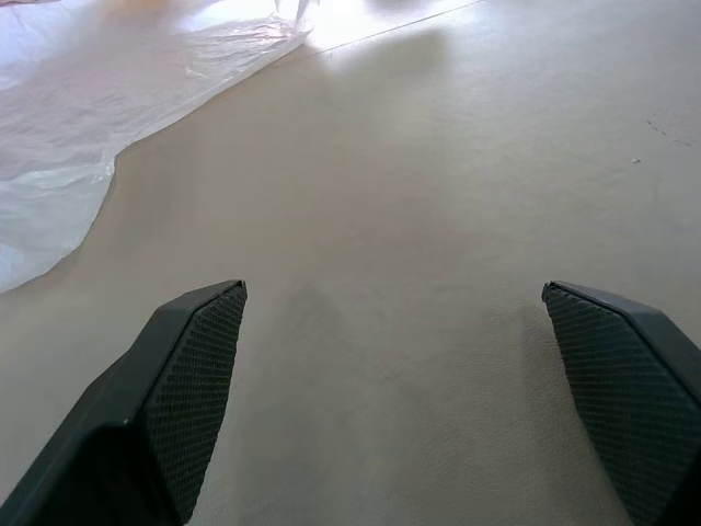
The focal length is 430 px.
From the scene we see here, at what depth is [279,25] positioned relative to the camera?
232 millimetres

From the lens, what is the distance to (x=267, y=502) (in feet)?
0.303

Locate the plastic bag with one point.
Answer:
(99, 99)

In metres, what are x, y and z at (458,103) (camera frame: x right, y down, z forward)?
(0.041, -0.062, 0.171)

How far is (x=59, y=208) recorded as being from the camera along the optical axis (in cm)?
18.1

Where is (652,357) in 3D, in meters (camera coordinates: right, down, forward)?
(0.045, 0.014, 0.066)

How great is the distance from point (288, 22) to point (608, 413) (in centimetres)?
23.2

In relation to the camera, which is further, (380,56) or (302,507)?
(380,56)

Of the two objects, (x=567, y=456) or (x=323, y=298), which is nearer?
(x=567, y=456)

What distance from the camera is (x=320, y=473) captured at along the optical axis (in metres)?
0.095

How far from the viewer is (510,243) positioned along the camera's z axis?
127 millimetres

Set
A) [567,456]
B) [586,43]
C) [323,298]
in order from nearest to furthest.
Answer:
[567,456]
[323,298]
[586,43]

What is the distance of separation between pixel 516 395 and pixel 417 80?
0.139 meters

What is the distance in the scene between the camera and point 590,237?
0.406 feet

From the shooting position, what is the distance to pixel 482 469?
0.297 ft

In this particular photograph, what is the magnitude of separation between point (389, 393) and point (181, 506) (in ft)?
0.170

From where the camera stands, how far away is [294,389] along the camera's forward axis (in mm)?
108

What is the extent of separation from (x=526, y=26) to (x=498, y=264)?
12.7 cm
